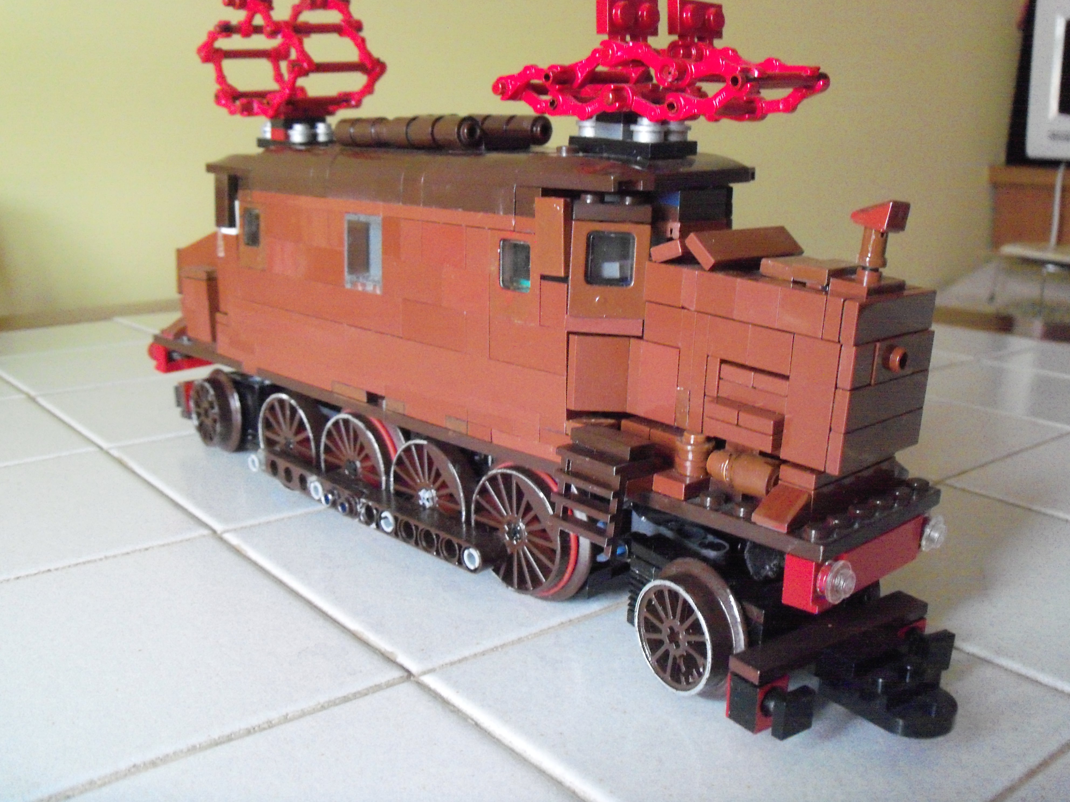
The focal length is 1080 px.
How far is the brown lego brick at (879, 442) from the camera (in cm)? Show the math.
Edges: (826, 456), (919, 431)
Physical size ≈ 1.9 cm
Size in pixels = √((919 − 826)² + (456 − 431)²) = 96 px
Distance = focal length × physical size ÷ size in pixels = 1080 × 1.9 ÷ 96 = 21.4 cm
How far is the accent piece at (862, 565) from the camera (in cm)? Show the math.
Edges: (782, 589), (920, 549)
Physical size ≈ 2.9 cm
Size in pixels = √((920 − 782)² + (589 − 549)²) = 144 px
Distance = focal length × physical size ÷ size in pixels = 1080 × 2.9 ÷ 144 = 21.8 cm
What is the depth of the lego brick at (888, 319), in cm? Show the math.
Edges: (841, 323), (934, 306)
Physical size ≈ 1.8 cm
Size in pixels = √((934 − 841)² + (323 − 306)²) = 95 px
Distance = focal length × physical size ÷ size in pixels = 1080 × 1.8 ÷ 95 = 20.5 cm
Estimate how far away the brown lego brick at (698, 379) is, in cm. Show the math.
Edges: (703, 313), (692, 431)
Physical size ≈ 2.4 cm
Size in pixels = √((703 − 692)² + (431 − 313)²) = 119 px
Distance = focal length × physical size ÷ size in pixels = 1080 × 2.4 ÷ 119 = 21.8 cm
